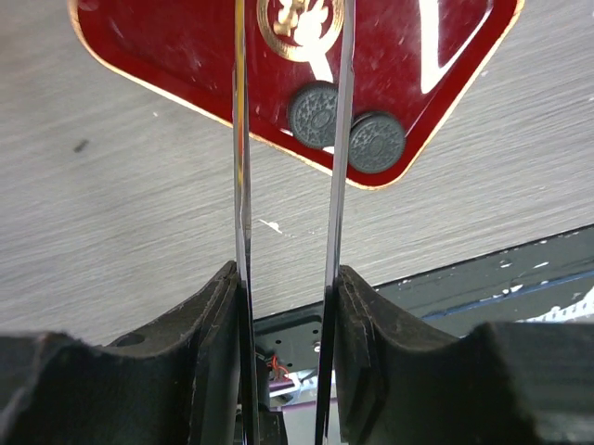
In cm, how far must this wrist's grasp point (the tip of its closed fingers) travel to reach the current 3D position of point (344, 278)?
3.8

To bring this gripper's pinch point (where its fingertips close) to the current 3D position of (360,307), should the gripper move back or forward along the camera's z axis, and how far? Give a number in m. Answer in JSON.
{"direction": "back", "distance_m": 0.057}

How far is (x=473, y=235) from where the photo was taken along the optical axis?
0.34 metres

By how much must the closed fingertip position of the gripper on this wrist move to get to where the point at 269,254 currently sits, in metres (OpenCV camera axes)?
(-0.022, 0.009, 0.182)

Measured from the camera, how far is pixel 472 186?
313mm

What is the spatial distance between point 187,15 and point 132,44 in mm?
41

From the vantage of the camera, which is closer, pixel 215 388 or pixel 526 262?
pixel 215 388

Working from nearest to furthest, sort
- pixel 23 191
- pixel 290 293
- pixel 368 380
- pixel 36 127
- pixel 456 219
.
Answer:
pixel 368 380 < pixel 36 127 < pixel 23 191 < pixel 456 219 < pixel 290 293

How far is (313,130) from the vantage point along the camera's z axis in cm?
25.8

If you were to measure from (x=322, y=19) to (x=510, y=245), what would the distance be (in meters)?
0.27

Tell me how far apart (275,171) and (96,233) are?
159 millimetres

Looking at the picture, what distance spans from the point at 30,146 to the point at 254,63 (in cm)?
17.5

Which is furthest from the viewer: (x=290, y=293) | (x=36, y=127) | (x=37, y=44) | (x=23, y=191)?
(x=290, y=293)

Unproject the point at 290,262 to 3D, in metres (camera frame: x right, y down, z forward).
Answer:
(-0.007, 0.035, 0.339)

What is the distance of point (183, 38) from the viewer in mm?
232

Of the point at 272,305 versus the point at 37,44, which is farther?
the point at 272,305

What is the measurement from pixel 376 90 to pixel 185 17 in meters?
0.14

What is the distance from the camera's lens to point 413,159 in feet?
0.89

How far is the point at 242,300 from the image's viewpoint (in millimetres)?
111

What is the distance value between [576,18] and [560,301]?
28.5 centimetres

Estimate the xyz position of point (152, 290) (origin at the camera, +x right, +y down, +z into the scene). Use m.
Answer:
(-0.137, 0.062, 0.342)

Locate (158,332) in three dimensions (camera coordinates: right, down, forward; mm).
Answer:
(-29, 22, 75)

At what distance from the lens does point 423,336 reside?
7.0 centimetres

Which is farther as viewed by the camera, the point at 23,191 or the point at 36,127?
the point at 23,191

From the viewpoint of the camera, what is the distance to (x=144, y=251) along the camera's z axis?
31.8cm

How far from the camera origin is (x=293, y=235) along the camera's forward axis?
32.3 centimetres

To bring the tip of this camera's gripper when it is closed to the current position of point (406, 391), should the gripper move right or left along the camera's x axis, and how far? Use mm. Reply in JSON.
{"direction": "right", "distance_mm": 19}
